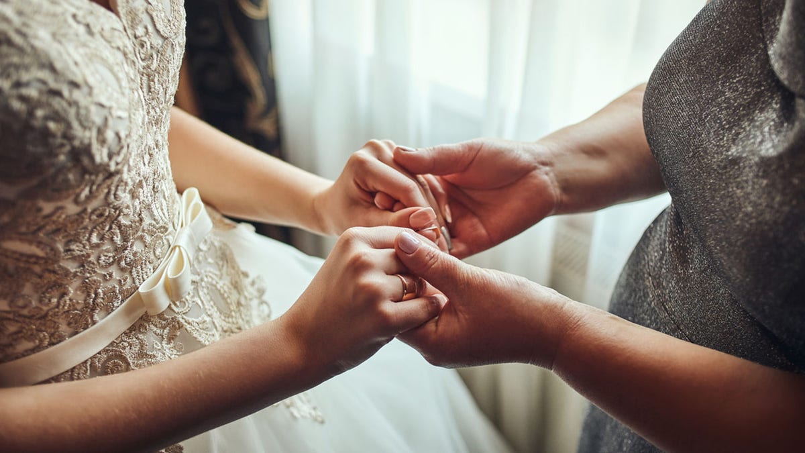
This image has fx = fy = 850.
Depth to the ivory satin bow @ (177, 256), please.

About 65.6 centimeters.

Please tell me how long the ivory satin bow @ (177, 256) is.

About 10.0 centimeters.

